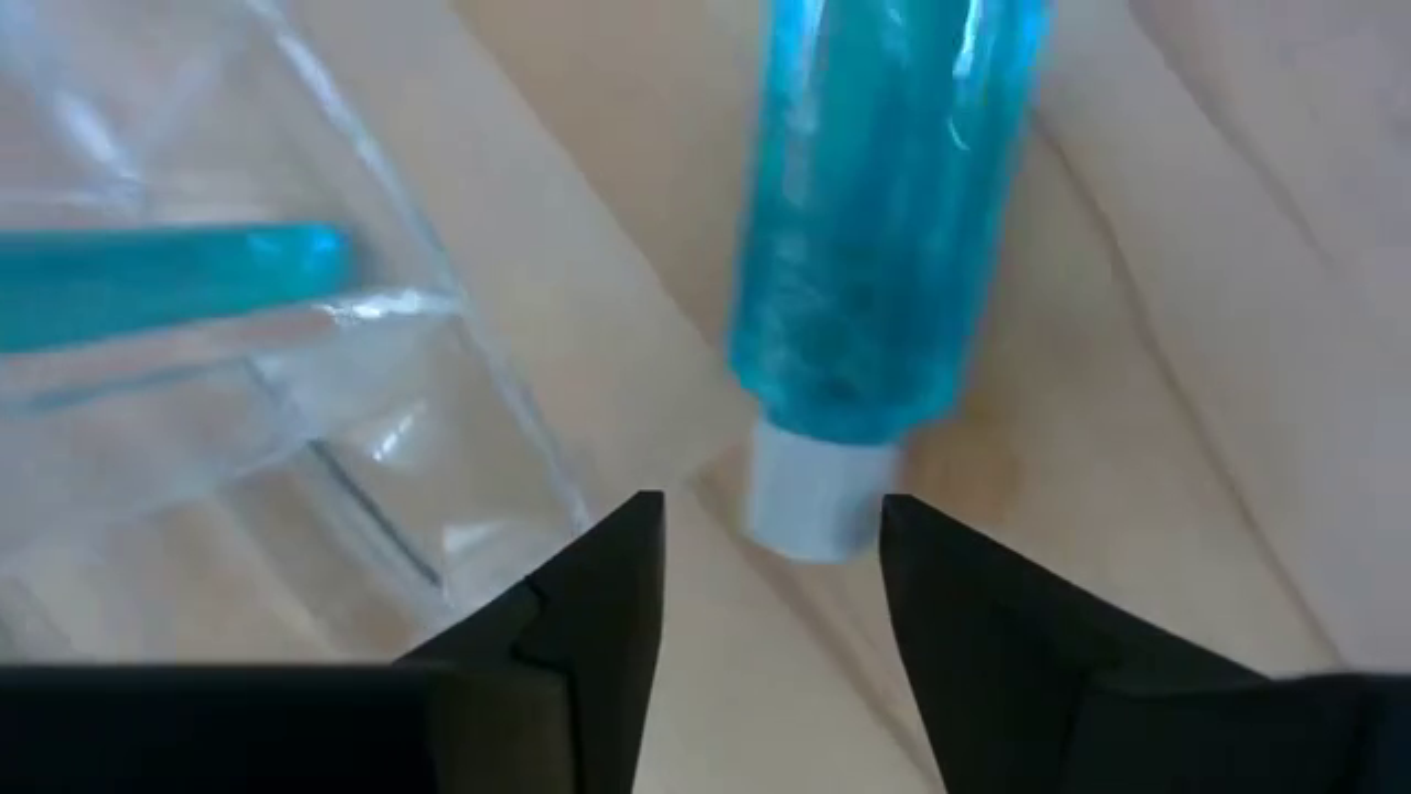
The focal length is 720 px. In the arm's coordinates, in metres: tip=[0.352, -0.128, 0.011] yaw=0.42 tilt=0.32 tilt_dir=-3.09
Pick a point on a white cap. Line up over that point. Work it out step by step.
White cap: at (814, 490)
Going straight down, the gripper lands at: (781, 508)
Offset right in the image ≈ 0.005 m
Offset up in the image ≈ 0.004 m
Image right, in the arm's axes = (cos(yaw), sin(yaw)) = (cos(0.42), sin(0.42)) = (0.913, 0.408)
Image up, in the arm's axes = (-sin(yaw), cos(yaw)) = (-0.408, 0.913)
Move = offset right * image right + offset up * image up = 0.005 * (0.913, 0.408) + 0.004 * (-0.408, 0.913) = (0.003, 0.006) m
Goal = tip + move = (0.352, -0.128) + (0.003, 0.006) = (0.355, -0.122) m
Distance to move = sqrt(0.003^2 + 0.006^2) = 0.007 m
Lined up already (within 0.02 m)? 0.007 < 0.02, so yes
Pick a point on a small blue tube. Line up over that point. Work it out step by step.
Small blue tube: at (885, 199)
Going straight down, the gripper lands at: (781, 508)
Offset right in the image ≈ 0.014 m
Offset up in the image ≈ 0.048 m
Image right, in the arm's axes = (cos(yaw), sin(yaw)) = (cos(0.42), sin(0.42)) = (0.913, 0.408)
Image up, in the arm's axes = (-sin(yaw), cos(yaw)) = (-0.408, 0.913)
Move = offset right * image right + offset up * image up = 0.014 * (0.913, 0.408) + 0.048 * (-0.408, 0.913) = (-0.007, 0.050) m
Goal = tip + move = (0.352, -0.128) + (-0.007, 0.050) = (0.345, -0.078) m
Distance to move = sqrt((-0.007)^2 + 0.050^2) = 0.050 m
Lined up already (within 0.02 m)? 0.050 >= 0.02, so no
